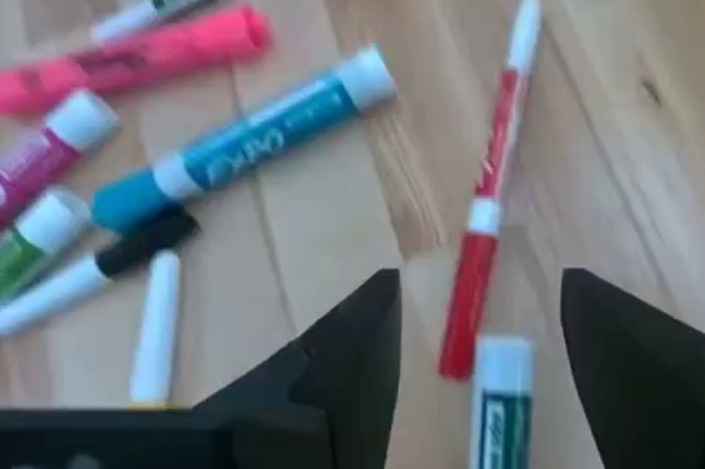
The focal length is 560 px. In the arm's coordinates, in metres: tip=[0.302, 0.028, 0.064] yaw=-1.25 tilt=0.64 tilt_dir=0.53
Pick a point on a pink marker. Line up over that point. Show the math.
Pink marker: pixel (128, 64)
Where the gripper would land: (495, 309)
Error right in the picture ≈ -0.140 m
Error up in the picture ≈ 0.094 m
Picture right, in the arm's axes = (cos(yaw), sin(yaw)) = (cos(-1.25), sin(-1.25)) = (0.315, -0.949)
Picture up, in the arm's axes = (-sin(yaw), cos(yaw)) = (0.949, 0.315)
Move = error right · picture right + error up · picture up = -0.140 · (0.315, -0.949) + 0.094 · (0.949, 0.315) = (0.045, 0.162) m
Target = tip + move = (0.302, 0.028) + (0.045, 0.162) = (0.347, 0.190) m
Length of the move = √(0.045² + 0.162²) = 0.168 m
Lined up before moving (within 0.02 m)? 0.168 ≥ 0.02, so no
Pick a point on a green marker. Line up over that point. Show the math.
Green marker: pixel (52, 223)
Where the gripper would land: (495, 309)
Error right in the picture ≈ -0.161 m
Error up in the picture ≈ 0.030 m
Picture right, in the arm's axes = (cos(yaw), sin(yaw)) = (cos(-1.25), sin(-1.25)) = (0.315, -0.949)
Picture up, in the arm's axes = (-sin(yaw), cos(yaw)) = (0.949, 0.315)
Move = error right · picture right + error up · picture up = -0.161 · (0.315, -0.949) + 0.030 · (0.949, 0.315) = (-0.022, 0.162) m
Target = tip + move = (0.302, 0.028) + (-0.022, 0.162) = (0.280, 0.190) m
Length of the move = √((-0.022)² + 0.162²) = 0.163 m
Lined up before moving (within 0.02 m)? 0.163 ≥ 0.02, so no
